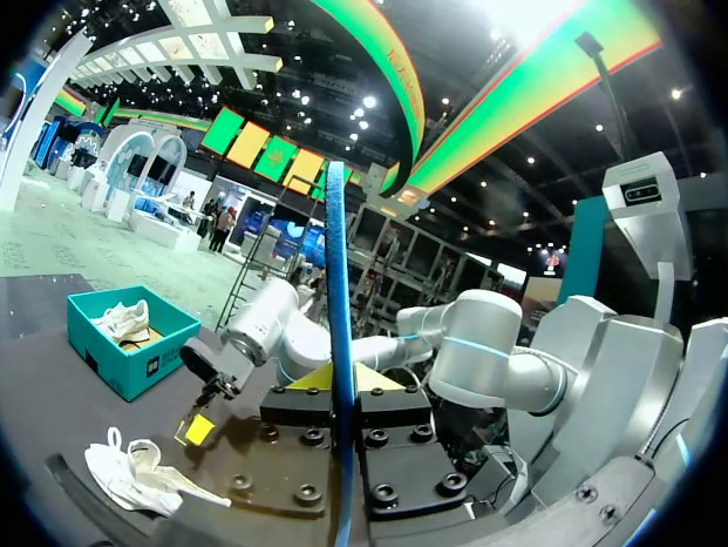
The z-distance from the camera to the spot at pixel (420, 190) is 640.9 centimetres.
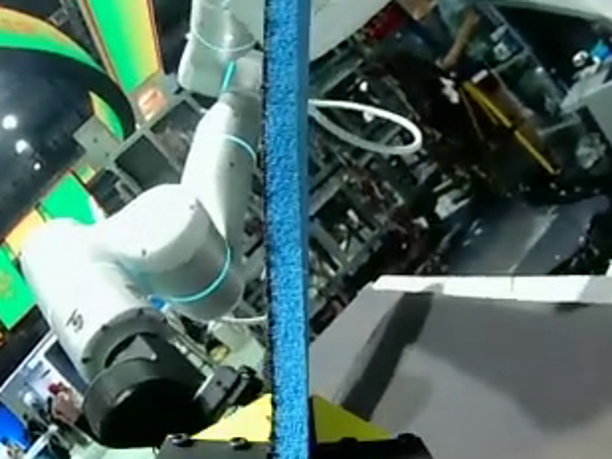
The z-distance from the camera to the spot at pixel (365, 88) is 267.4 centimetres.
